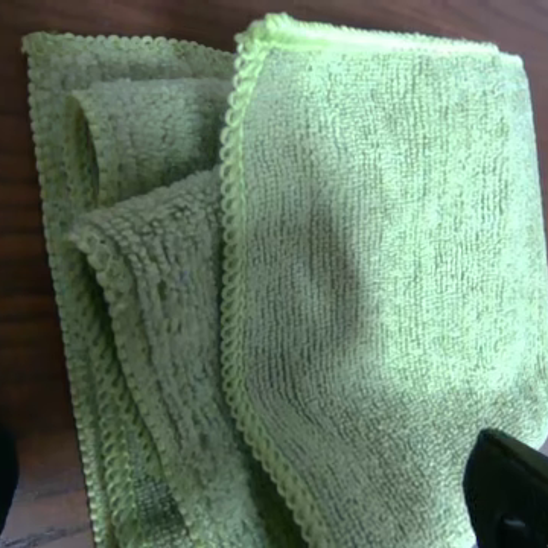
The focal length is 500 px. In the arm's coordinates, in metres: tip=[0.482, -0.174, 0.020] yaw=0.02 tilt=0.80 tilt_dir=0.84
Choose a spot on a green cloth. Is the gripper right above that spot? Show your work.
Green cloth: at (302, 289)
Where the gripper would land: (211, 442)
Error right in the image ≈ 0.024 m
Error up in the image ≈ 0.032 m
Image right, in the arm's axes = (cos(yaw), sin(yaw)) = (cos(0.02), sin(0.02)) = (1.000, 0.020)
Image up, in the arm's axes = (-sin(yaw), cos(yaw)) = (-0.020, 1.000)
Move = error right × image right + error up × image up = 0.024 × (1.000, 0.020) + 0.032 × (-0.020, 1.000) = (0.023, 0.032) m
New position = tip + move = (0.482, -0.174) + (0.023, 0.032) = (0.505, -0.142) m
Distance to move = √(0.023² + 0.032²) = 0.039 m
Lined up (within 0.02 m)? 0.039 ≥ 0.02, so no
